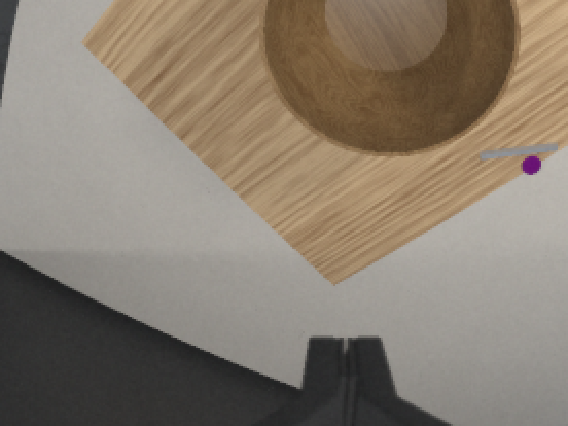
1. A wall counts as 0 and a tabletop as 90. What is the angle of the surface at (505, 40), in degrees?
10
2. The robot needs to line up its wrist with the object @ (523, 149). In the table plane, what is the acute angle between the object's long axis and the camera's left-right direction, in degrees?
14
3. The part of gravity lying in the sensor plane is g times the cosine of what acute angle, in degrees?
54
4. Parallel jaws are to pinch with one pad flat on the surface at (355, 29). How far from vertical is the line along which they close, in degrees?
0
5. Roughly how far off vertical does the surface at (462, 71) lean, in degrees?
26
